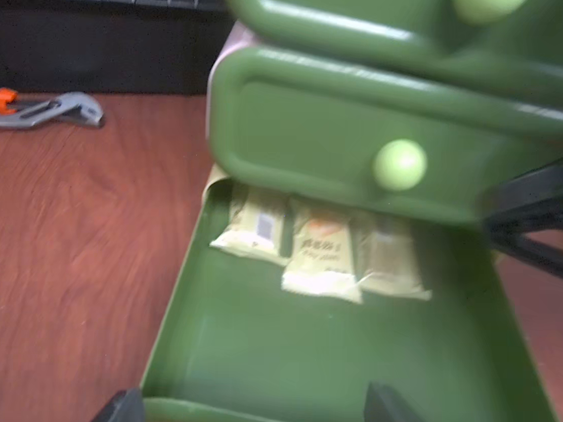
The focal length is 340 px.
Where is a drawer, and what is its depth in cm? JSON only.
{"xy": [309, 117], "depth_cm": 16.4}
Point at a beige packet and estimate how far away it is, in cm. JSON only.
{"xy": [319, 273], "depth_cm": 23.4}
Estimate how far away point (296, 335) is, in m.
0.21
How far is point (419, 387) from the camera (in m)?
0.20
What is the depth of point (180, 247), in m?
0.25
